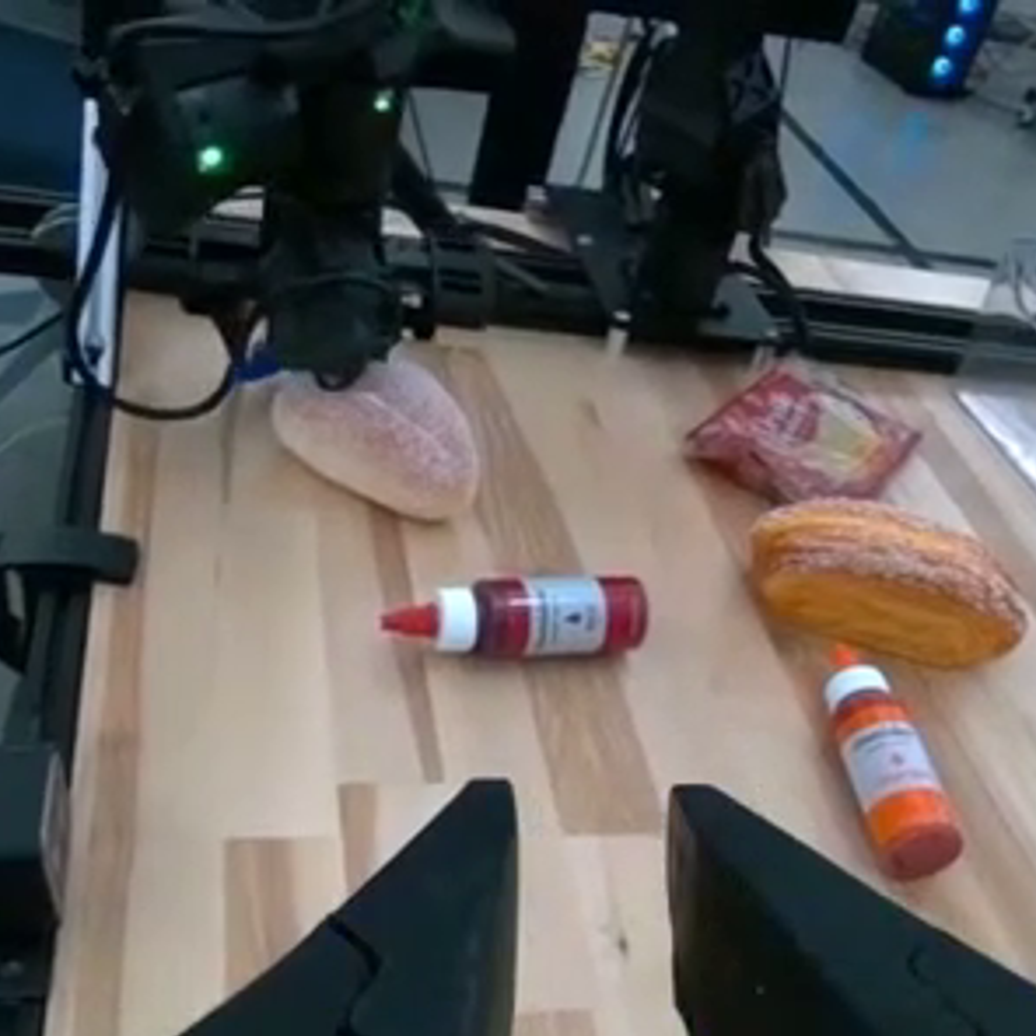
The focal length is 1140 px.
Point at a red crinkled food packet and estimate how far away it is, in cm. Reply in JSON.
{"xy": [792, 439], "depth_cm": 68.4}
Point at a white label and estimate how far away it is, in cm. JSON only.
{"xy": [568, 624], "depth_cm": 50.2}
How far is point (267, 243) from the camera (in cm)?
53.6
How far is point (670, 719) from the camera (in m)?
0.509
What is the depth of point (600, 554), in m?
0.588
